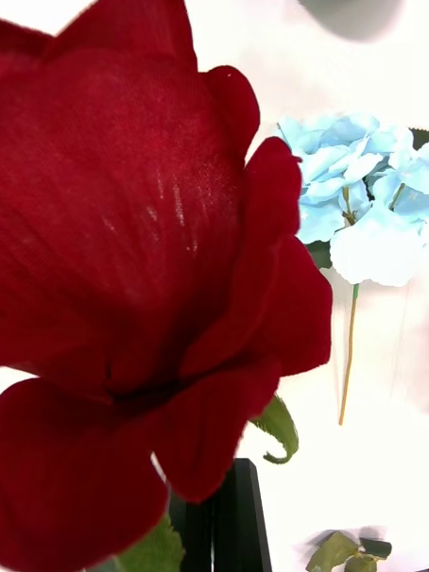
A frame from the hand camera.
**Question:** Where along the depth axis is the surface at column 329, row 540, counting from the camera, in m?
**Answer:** 0.389 metres

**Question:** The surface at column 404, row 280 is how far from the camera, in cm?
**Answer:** 24.4 centimetres

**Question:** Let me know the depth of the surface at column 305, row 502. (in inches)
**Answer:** 15.0 inches

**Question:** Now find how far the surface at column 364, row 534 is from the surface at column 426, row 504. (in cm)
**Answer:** 8.4 centimetres

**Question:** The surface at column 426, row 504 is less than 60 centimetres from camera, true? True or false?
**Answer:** true

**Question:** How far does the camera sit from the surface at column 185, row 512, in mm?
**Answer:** 85 millimetres

